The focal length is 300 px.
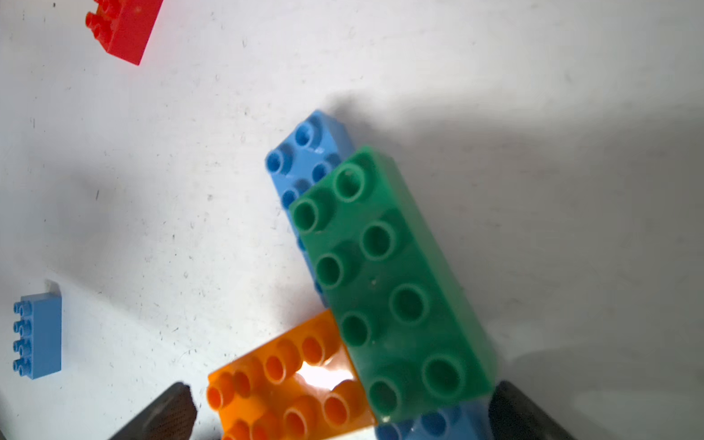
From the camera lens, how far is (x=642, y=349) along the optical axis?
87 millimetres

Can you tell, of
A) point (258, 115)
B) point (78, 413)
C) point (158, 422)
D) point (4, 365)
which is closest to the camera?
point (158, 422)

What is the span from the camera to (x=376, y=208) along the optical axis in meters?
0.081

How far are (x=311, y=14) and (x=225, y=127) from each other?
0.069m

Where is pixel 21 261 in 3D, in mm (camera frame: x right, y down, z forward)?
(-357, 42, 312)

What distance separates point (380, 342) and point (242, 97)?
134 millimetres

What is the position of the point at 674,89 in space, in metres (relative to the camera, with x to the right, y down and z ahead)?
(0.085, -0.032, 0.084)

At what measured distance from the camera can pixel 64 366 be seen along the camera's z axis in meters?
0.262

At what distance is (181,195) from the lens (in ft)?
0.586

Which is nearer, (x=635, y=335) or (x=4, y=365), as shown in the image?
(x=635, y=335)

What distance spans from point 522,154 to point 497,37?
0.122 feet

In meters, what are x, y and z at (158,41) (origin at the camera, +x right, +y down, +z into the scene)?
(-0.127, -0.109, 0.195)

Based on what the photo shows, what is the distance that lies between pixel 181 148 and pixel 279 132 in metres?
0.077

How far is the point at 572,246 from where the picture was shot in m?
0.094

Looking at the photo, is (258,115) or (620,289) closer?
(620,289)

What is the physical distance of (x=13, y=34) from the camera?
1.082 feet

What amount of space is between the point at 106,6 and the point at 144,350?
0.208 m

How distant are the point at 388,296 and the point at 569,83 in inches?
3.20

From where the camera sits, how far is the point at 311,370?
0.096 meters

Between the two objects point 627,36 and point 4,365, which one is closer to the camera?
point 627,36

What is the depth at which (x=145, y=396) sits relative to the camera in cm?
19.9

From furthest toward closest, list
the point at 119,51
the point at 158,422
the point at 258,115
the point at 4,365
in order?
the point at 4,365 > the point at 119,51 > the point at 258,115 > the point at 158,422

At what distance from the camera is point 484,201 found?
4.12 inches
